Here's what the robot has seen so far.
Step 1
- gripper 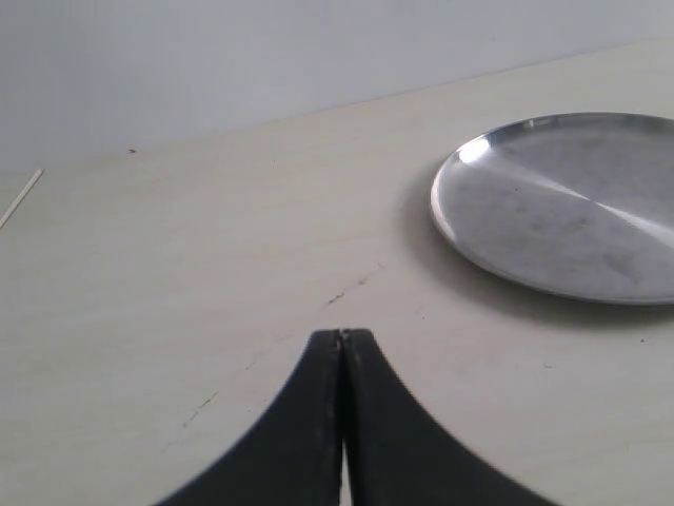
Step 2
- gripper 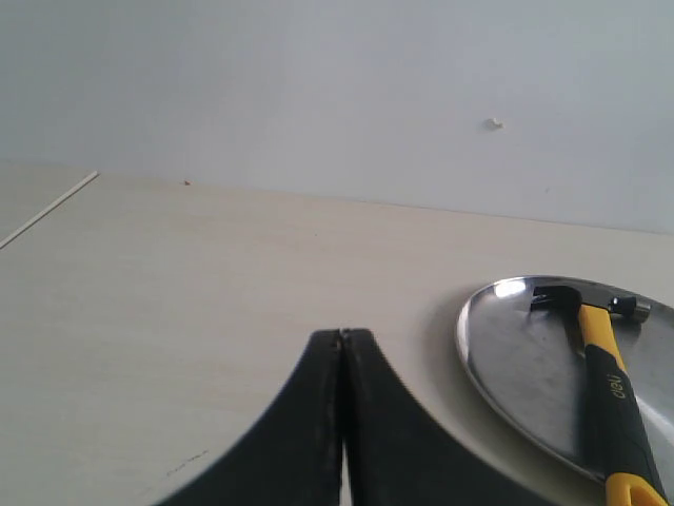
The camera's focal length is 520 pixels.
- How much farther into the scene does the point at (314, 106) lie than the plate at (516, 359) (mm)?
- 201mm
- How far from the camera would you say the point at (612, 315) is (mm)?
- 509mm
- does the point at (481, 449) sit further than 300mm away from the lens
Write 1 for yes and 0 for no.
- 1
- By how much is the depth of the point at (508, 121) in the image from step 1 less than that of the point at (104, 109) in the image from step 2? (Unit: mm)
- 99mm
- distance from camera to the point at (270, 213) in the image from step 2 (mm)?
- 648mm
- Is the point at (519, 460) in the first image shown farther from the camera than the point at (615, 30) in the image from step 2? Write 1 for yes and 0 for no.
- 0
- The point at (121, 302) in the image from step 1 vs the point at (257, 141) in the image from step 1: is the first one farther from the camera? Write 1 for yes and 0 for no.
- 0
